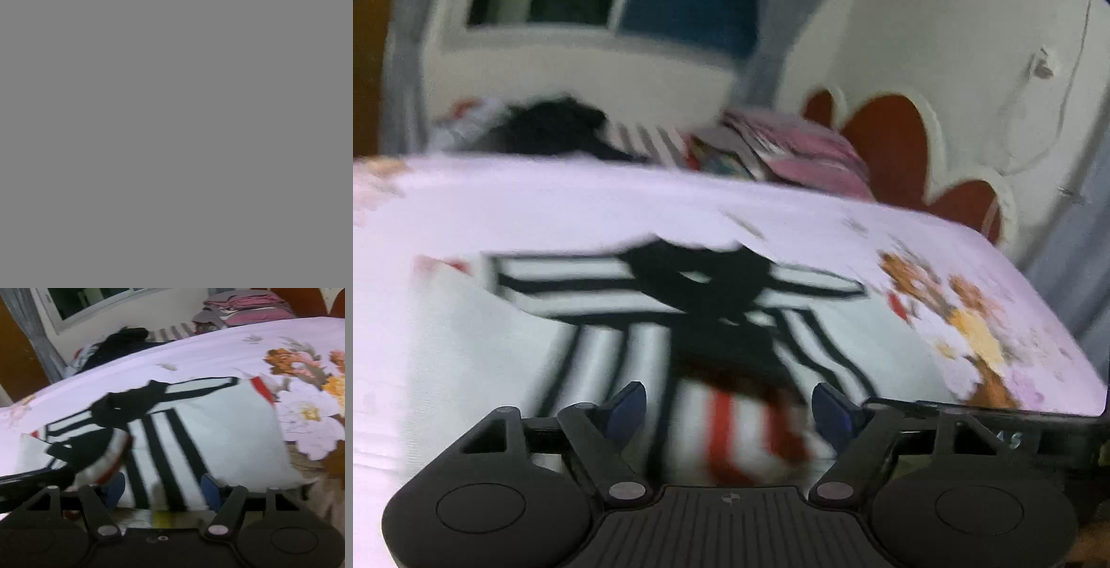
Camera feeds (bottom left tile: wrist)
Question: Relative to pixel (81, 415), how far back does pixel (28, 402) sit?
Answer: 0.175 m

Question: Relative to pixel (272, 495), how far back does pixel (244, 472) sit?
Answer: 0.102 m

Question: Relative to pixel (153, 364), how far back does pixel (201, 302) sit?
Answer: 1.095 m

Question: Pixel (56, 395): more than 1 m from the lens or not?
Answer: nope

